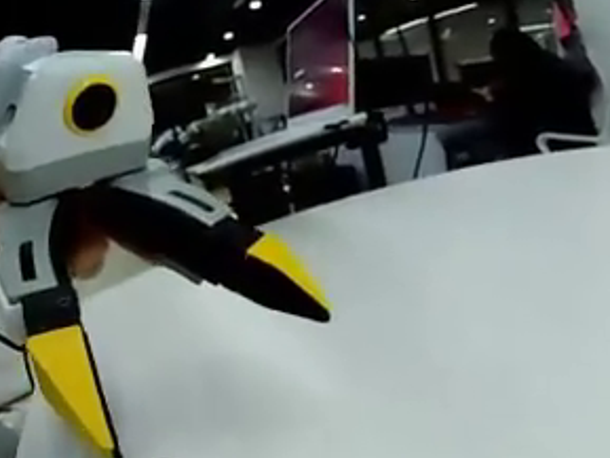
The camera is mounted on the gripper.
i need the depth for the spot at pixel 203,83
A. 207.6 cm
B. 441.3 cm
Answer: B. 441.3 cm
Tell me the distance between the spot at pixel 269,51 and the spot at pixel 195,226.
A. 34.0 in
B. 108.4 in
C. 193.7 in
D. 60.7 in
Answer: C. 193.7 in
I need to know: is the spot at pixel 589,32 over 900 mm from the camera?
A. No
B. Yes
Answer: B. Yes
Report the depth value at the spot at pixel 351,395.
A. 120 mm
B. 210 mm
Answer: B. 210 mm
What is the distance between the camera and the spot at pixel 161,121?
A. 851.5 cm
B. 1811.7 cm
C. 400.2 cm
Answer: C. 400.2 cm
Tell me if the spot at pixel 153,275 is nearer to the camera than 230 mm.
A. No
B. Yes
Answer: A. No
